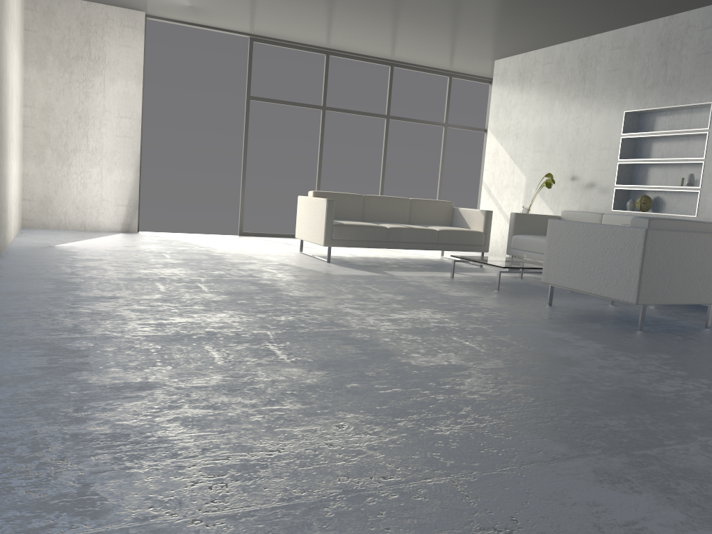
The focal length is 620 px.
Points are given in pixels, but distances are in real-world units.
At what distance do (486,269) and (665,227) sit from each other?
2.69 metres

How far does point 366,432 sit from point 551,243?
2.80 m

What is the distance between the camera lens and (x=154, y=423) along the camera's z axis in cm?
168

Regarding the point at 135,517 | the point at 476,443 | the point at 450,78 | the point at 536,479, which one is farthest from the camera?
the point at 450,78

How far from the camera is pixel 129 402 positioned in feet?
5.98

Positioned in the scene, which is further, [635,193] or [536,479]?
[635,193]

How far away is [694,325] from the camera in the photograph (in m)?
3.90

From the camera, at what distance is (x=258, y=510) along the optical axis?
1279mm

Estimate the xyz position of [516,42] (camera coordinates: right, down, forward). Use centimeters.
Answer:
(183, -255, 702)

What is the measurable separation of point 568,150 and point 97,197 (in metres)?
5.30

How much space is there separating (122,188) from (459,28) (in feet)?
13.7

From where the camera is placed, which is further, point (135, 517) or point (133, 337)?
point (133, 337)

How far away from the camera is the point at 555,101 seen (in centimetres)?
696

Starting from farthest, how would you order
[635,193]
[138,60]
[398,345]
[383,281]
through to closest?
[138,60]
[635,193]
[383,281]
[398,345]

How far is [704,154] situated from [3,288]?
5.42 m

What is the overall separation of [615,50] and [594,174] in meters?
1.24

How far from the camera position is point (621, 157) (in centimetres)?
616

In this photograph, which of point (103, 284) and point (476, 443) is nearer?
point (476, 443)

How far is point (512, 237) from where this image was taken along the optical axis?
6315mm

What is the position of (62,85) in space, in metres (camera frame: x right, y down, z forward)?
(-3.19, -1.98, 6.71)

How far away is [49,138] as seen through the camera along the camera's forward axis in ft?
22.1

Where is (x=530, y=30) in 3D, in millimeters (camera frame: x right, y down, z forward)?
(1838, -2488, 6480)

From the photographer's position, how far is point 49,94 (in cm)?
667
